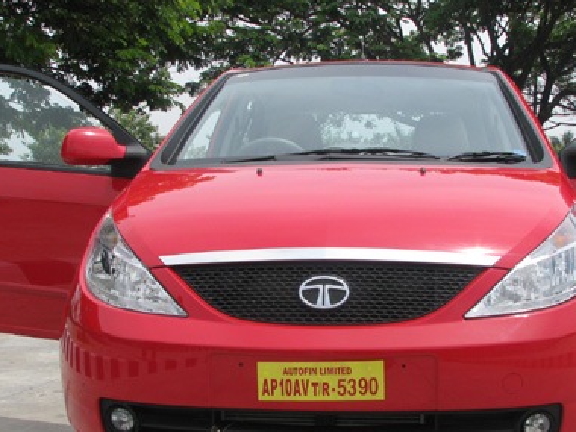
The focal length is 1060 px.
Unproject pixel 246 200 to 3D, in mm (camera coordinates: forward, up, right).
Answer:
(3089, 44, -120)

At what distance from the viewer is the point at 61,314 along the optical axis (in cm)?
416

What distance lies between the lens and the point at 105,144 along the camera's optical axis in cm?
388

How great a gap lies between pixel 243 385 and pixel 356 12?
62.5 ft

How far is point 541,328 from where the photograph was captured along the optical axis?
2718 mm

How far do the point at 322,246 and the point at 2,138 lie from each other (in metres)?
2.40

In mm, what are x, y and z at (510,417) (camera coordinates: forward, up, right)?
(2767, -531, 584)

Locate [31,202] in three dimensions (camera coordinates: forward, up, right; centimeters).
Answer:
(422, 5, -100)

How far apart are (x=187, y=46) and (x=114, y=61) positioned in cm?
270

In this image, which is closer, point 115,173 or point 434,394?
point 434,394

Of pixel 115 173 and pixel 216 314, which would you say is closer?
pixel 216 314

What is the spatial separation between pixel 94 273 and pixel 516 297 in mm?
1196

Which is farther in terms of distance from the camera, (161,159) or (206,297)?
(161,159)

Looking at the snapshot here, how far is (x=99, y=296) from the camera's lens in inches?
117

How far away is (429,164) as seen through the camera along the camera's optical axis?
349 cm

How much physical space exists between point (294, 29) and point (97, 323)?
19.1 m

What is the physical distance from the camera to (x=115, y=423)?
292 centimetres

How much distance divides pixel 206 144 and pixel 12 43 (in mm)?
8510

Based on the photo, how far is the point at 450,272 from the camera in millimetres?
2753

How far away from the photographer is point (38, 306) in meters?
4.19

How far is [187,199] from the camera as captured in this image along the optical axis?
10.4 ft
